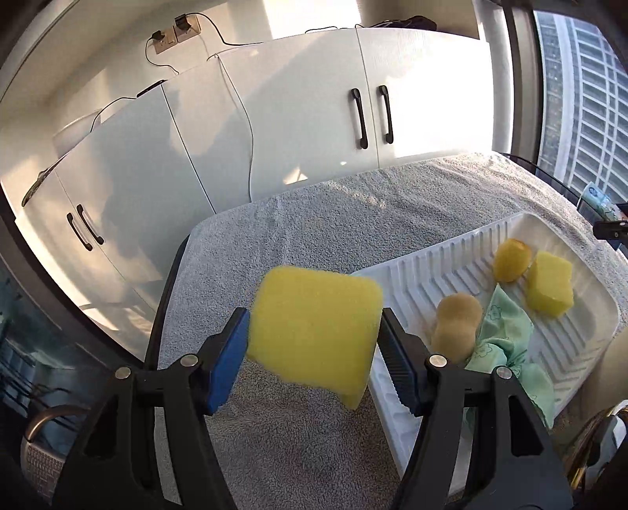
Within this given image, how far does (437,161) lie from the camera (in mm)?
410

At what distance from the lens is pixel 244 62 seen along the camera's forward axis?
32.5 centimetres

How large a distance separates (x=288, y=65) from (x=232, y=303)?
40.9 centimetres

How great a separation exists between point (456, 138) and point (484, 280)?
469 mm

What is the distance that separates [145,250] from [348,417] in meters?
0.611

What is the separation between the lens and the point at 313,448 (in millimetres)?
132

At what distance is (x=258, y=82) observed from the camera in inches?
14.02

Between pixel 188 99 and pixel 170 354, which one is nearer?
pixel 170 354

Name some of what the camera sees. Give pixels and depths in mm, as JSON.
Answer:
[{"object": "yellow sponge", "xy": [316, 330], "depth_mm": 104}, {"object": "white tray", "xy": [424, 271], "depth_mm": 217}]

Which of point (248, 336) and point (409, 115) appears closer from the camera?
point (248, 336)

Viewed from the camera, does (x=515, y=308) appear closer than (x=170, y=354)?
Yes

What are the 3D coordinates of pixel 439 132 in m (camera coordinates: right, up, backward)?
(0.307, 0.285, -0.474)

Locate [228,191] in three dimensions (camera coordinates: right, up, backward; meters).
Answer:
(-0.177, 0.127, -0.485)

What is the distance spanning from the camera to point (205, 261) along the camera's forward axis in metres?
0.330

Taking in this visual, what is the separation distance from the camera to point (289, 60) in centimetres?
33.8

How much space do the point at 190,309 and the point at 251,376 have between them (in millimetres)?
126

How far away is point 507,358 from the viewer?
0.112 metres

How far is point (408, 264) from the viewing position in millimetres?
213
